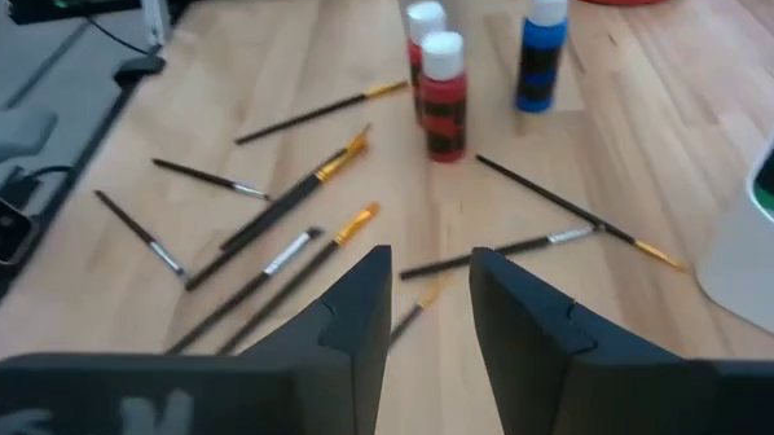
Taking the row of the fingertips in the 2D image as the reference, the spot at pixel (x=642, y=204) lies above it.
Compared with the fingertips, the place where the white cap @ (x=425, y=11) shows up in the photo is higher.
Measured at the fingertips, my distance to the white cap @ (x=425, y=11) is 0.25 meters.
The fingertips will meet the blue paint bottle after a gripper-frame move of 0.10 meters to the right, 0.08 meters up and 0.24 meters forward.
